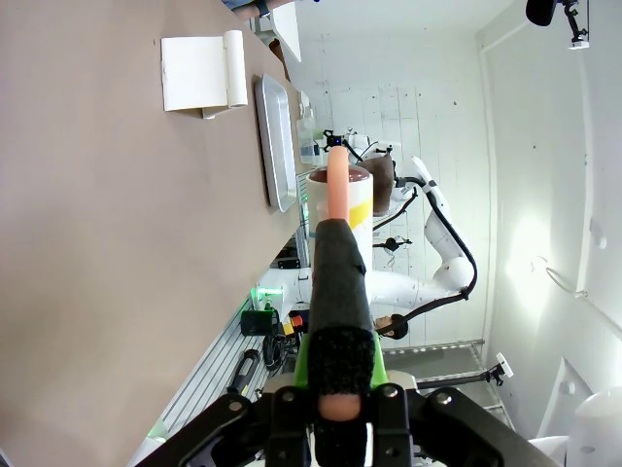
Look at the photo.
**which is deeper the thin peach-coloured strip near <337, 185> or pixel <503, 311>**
Looks like pixel <503, 311>.

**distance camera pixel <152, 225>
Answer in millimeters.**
The depth is 374 mm.

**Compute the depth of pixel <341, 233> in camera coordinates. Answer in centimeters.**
About 14.4 cm from the camera.

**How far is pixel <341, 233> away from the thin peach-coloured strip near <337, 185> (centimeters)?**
approx 4.3 cm

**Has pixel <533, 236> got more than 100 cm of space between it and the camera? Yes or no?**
yes

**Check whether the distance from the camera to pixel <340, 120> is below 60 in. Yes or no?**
no

